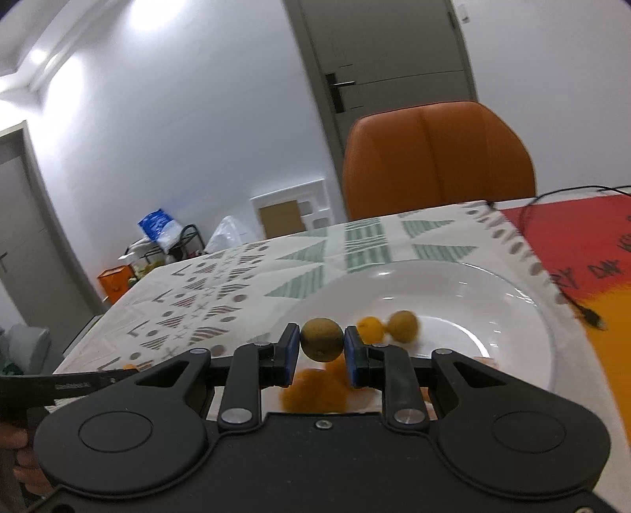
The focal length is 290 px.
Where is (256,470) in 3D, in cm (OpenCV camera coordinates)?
(-1.2, 3.7, 4.1)

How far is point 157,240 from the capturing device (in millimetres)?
1719

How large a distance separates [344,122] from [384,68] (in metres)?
0.385

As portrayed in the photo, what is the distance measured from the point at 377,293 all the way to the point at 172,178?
1.905 m

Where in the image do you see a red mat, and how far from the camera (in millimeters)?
(571, 245), 268 millimeters

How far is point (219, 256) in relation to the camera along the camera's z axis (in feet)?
1.693

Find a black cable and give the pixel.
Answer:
(593, 318)

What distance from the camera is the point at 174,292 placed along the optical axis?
442 millimetres

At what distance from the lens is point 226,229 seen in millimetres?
1653

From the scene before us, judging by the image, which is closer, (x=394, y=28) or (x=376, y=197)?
(x=376, y=197)

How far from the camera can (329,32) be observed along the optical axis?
1.225m

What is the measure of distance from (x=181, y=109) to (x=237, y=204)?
0.732 meters

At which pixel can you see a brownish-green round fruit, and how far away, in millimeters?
[322,338], 126 millimeters

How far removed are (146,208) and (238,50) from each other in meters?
1.283

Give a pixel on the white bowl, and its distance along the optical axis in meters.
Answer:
[512,307], 0.185 meters

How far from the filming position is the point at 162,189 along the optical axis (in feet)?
5.846

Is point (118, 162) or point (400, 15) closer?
point (400, 15)

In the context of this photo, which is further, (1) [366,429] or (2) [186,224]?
(2) [186,224]

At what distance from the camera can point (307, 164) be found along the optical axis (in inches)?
63.76

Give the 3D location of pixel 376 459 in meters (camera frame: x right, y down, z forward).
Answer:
(0.010, 0.036, 0.044)

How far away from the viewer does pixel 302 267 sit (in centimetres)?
38.8
